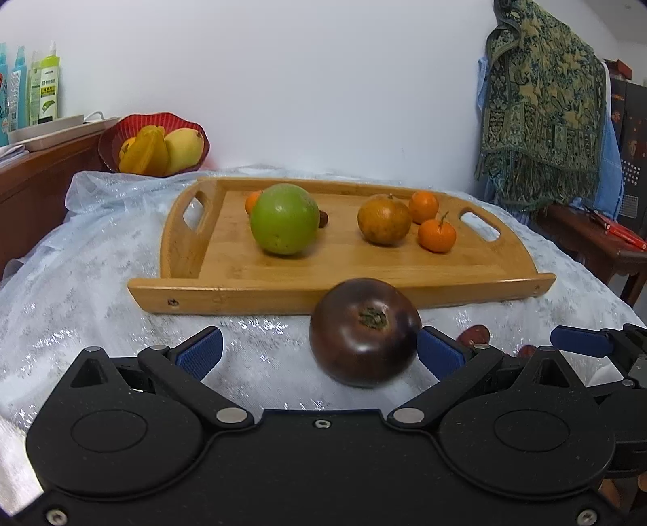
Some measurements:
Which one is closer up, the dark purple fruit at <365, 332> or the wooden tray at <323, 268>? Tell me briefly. The dark purple fruit is in front.
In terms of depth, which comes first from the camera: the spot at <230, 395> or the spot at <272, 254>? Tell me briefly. The spot at <230, 395>, I think.
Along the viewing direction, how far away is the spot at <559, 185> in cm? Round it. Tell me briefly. 69 centimetres or so.
